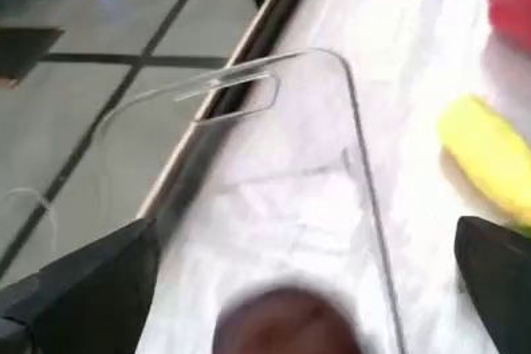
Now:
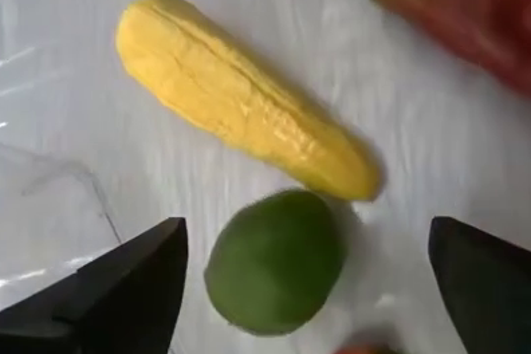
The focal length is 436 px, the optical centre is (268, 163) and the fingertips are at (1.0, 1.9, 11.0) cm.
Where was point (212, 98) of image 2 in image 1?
[498, 164]
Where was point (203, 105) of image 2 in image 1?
[488, 165]
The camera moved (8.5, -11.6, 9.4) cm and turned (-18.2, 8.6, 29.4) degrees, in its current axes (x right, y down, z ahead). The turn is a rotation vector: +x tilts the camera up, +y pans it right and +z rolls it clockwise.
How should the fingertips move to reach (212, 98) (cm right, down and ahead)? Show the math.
Same point in image 1: (498, 164)
Lens distortion: small
Corrected for the turn = (498, 164) rotated by (18.2, -8.6, -29.4) degrees = (374, -72)
Shift in y = -72 - 98 = -170 px
Pixels from centre = -72 - 163 = -235 px
Depth = (focal length * move down - pixels from centre * move ahead) / shift = (436 * (-11.6) - (-235) * 9.4) / (-170) = (-5057.6 - (-2209)) / (-170) = -2848.6 / (-170) = 16.8 cm
Right of the camera = (x - centre x) * depth / focal length = (212 - 268) * 16.8 / 436 = -2.2 cm
Down from the camera = (y - centre y) * depth / focal length = (98 - 163) * 16.8 / 436 = -2.5 cm
From the fingertips = (right, down, depth) - fingertips = (-2.2, -2.5, 16.8) - (1.0, 1.9, 11.0) = (-3.2, -4.4, 5.8) cm
Between the fingers? no
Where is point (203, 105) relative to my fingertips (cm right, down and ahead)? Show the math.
Same point in image 1: (488, 165)
Lens distortion: small
Corrected for the turn = (488, 165) rotated by (18.2, -8.6, -29.4) degrees = (365, -66)
Shift in y = -66 - 105 = -171 px
Pixels from centre = -66 - 163 = -229 px
Depth = (focal length * move down - pixels from centre * move ahead) / shift = (436 * (-11.6) - (-229) * 9.4) / (-171) = (-5057.6 - (-2152.6)) / (-171) = -2905 / (-171) = 17.0 cm
Right of the camera = (x - centre x) * depth / focal length = (203 - 268) * 17.0 / 436 = -2.5 cm
Down from the camera = (y - centre y) * depth / focal length = (105 - 163) * 17.0 / 436 = -2.3 cm
From the fingertips = (right, down, depth) - fingertips = (-2.5, -2.3, 17.0) - (1.0, 1.9, 11.0) = (-3.5, -4.2, 6.0) cm
Between the fingers? no
